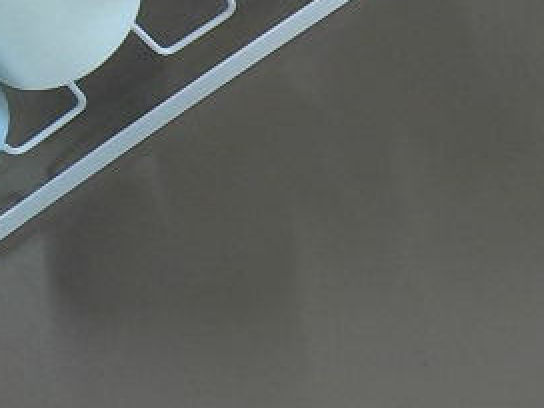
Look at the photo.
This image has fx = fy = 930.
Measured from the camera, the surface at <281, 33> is 46.3 centimeters away.
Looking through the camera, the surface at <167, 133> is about 47.2 centimeters away.
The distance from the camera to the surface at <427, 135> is 43.2 centimeters.
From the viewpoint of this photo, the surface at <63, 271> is 46.3 centimeters away.
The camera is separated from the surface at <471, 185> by 41.8 centimeters.
